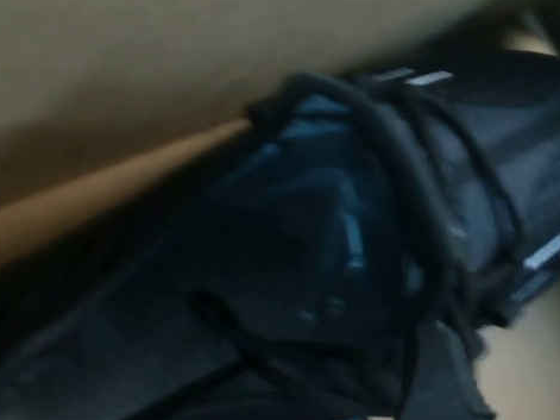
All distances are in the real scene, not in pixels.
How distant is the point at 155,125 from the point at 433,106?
0.085 m

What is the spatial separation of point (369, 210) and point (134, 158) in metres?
0.110

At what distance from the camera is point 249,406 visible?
6.66 inches

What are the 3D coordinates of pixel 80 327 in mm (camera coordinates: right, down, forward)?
(-45, 27, 165)

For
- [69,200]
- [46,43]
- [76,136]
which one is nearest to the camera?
[46,43]

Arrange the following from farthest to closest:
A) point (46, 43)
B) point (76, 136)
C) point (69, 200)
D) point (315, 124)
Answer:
point (69, 200) → point (76, 136) → point (315, 124) → point (46, 43)

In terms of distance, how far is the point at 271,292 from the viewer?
172 mm

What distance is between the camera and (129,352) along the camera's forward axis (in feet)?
0.545

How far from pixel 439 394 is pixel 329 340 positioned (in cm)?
8.2

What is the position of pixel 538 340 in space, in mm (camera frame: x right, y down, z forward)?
(100, 51, 277)

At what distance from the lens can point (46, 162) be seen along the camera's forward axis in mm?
210

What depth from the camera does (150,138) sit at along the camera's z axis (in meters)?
0.235

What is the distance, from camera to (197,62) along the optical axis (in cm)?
19.3

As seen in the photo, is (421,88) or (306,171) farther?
(421,88)

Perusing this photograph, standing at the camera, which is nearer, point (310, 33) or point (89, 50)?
point (89, 50)

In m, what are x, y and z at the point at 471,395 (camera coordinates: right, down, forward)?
(0.024, 0.023, 0.088)

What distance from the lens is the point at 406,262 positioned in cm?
16.3

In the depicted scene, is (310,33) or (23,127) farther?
(310,33)

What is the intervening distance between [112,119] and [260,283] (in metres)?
0.066

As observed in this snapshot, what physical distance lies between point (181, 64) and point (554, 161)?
12.4cm

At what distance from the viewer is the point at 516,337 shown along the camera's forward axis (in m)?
0.275

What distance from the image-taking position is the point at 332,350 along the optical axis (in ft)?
0.556

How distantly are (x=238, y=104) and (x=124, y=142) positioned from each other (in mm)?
41
